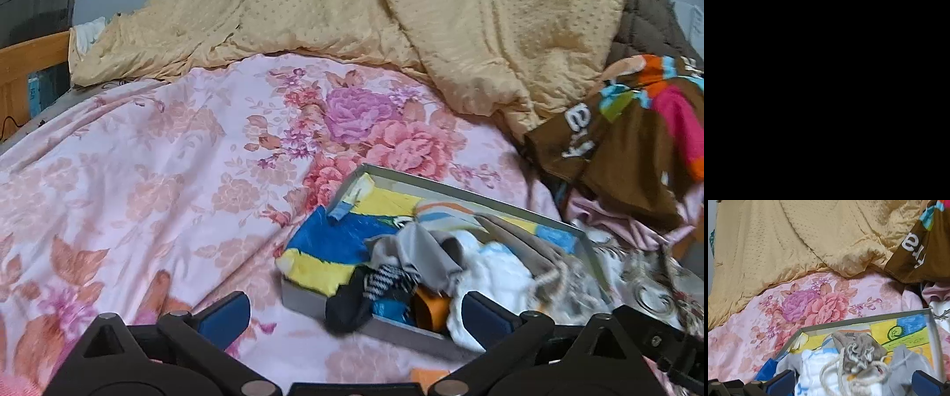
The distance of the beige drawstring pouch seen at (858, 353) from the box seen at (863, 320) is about 219 mm.
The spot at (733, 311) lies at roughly 680 mm from the camera.
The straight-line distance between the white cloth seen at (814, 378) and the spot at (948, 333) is 247 mm.
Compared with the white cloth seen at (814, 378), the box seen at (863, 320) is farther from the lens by 198 mm.
